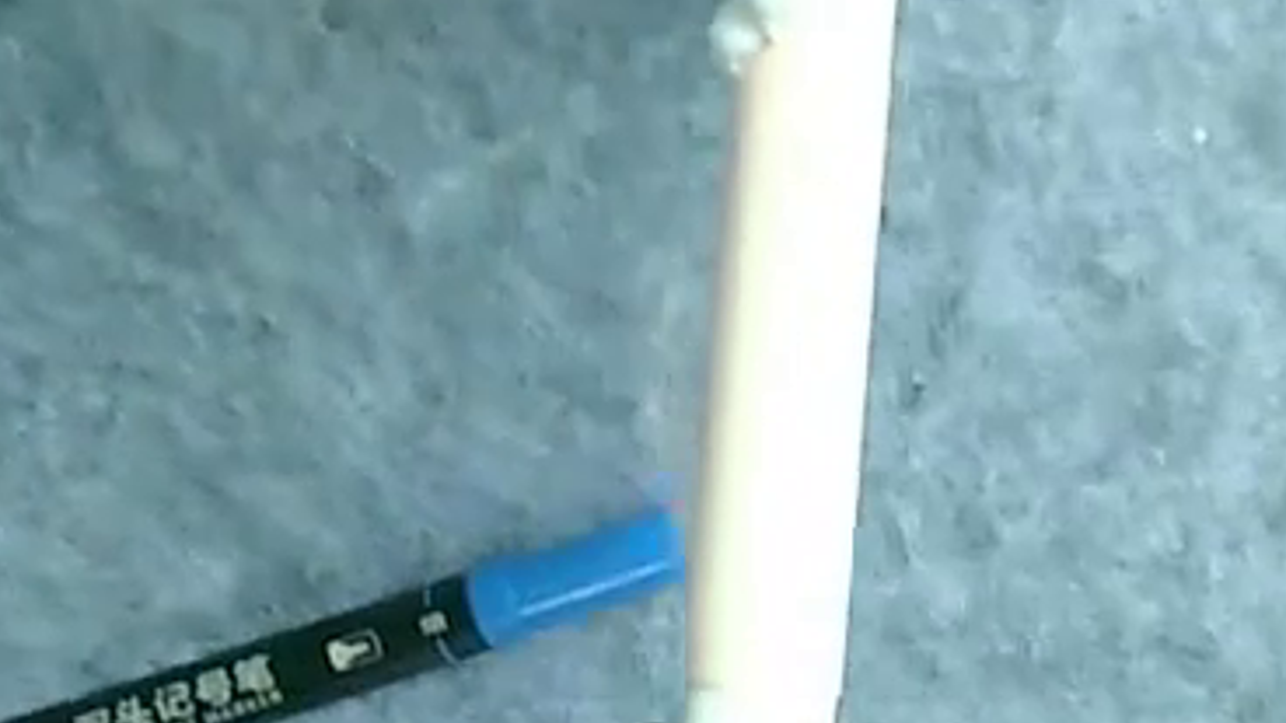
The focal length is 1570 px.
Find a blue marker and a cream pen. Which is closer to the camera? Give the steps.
Blue marker: pixel (207, 700), depth ~ 17.8 cm
Cream pen: pixel (798, 298), depth ~ 11.9 cm
Depths: 11.9 < 17.8
Closer to the camera: cream pen
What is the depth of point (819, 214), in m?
0.119
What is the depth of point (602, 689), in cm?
19.1
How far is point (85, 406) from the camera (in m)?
0.178
